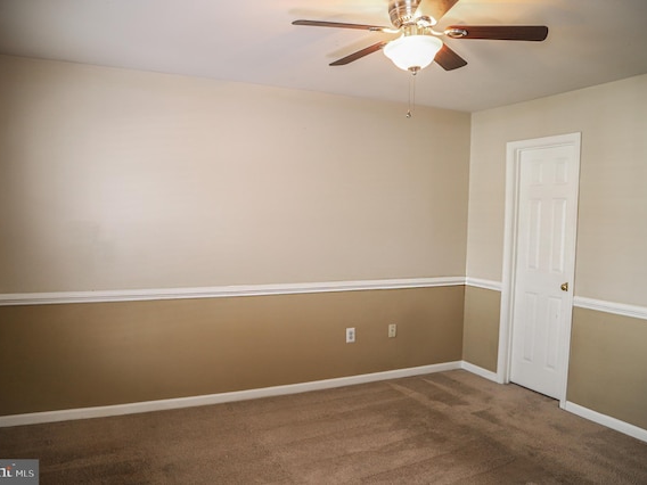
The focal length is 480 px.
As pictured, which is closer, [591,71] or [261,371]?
[591,71]

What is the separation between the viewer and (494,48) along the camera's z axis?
270 centimetres

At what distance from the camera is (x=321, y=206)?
3889mm

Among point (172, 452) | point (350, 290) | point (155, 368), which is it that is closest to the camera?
point (172, 452)

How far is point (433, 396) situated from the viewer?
383 centimetres

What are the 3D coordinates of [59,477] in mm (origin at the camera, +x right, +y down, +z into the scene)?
(-1404, 1253, 2540)

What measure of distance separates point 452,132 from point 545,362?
2161 mm

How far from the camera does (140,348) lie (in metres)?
3.38

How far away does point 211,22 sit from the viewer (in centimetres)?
241

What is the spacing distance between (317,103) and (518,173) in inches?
71.9

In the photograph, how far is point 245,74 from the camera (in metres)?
3.36

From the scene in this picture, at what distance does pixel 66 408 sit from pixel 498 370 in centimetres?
341

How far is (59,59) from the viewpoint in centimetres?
307

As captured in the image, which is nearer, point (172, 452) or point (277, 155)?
point (172, 452)

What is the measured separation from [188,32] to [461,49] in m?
1.53

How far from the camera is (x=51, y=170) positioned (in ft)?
10.2

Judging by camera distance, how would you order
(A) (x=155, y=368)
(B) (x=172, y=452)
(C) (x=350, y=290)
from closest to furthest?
(B) (x=172, y=452), (A) (x=155, y=368), (C) (x=350, y=290)

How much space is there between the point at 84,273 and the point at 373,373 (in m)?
2.44

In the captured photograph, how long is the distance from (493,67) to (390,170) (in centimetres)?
131

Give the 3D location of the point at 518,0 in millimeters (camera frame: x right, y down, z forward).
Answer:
(865, -1071, 2107)

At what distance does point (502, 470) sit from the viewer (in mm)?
2718

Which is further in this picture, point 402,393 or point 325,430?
point 402,393

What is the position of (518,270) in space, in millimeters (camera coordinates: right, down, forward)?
(1685, 241, 4105)
